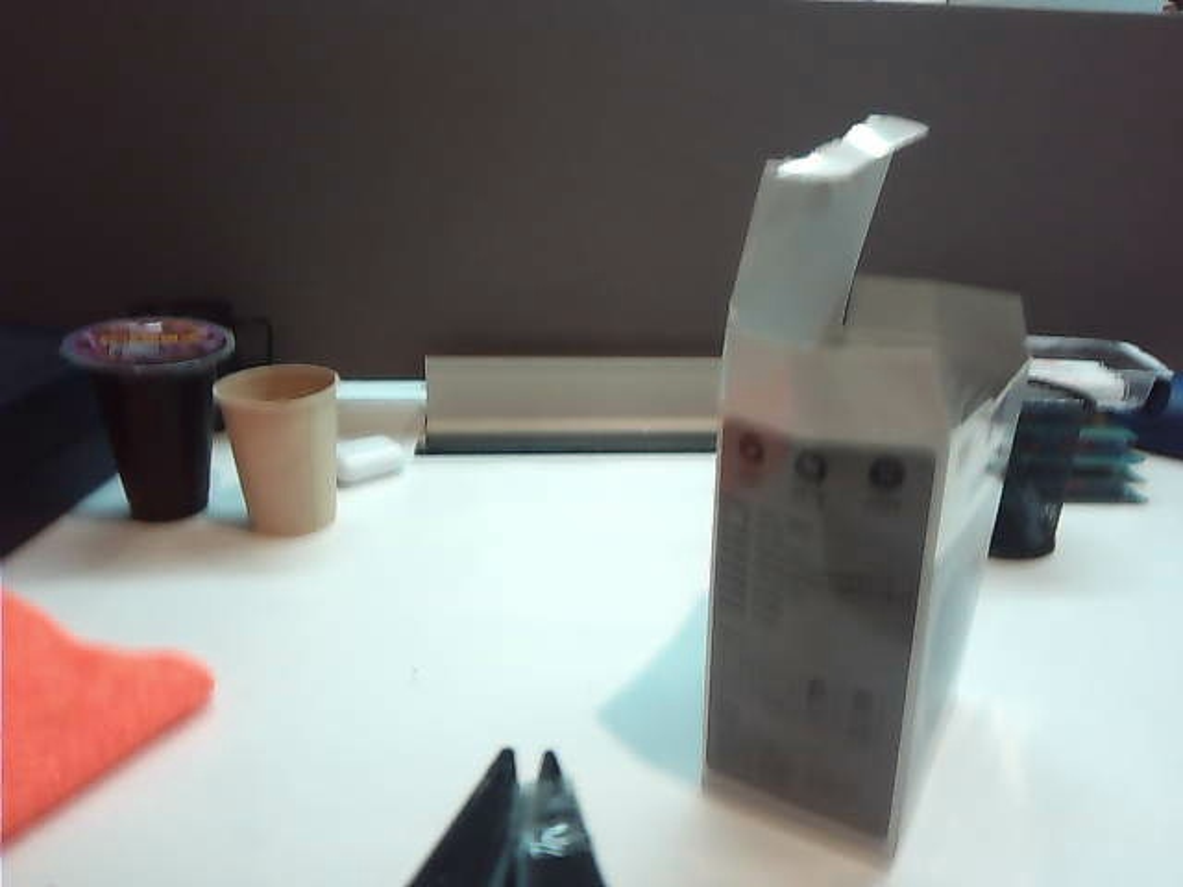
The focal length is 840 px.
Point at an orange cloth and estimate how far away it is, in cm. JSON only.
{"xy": [74, 703], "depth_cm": 37.2}
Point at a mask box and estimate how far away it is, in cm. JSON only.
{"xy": [860, 557], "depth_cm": 27.6}
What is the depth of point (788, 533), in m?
0.29
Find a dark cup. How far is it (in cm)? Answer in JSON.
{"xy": [158, 416], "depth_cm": 51.2}
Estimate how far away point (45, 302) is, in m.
0.72
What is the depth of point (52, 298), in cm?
71.7
